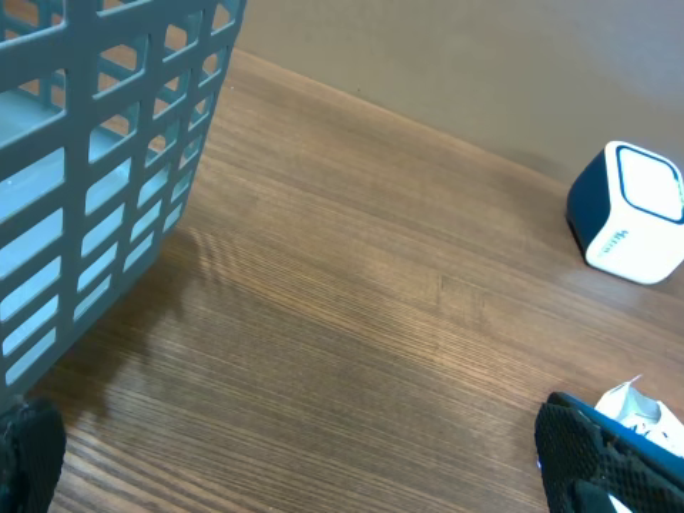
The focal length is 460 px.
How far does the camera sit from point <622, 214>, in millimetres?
449 mm
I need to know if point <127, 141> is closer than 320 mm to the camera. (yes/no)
yes
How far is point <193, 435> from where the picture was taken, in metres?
0.223 m
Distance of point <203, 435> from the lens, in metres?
0.225 m
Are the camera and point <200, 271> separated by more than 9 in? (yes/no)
yes
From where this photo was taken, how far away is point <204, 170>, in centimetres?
37.6 cm
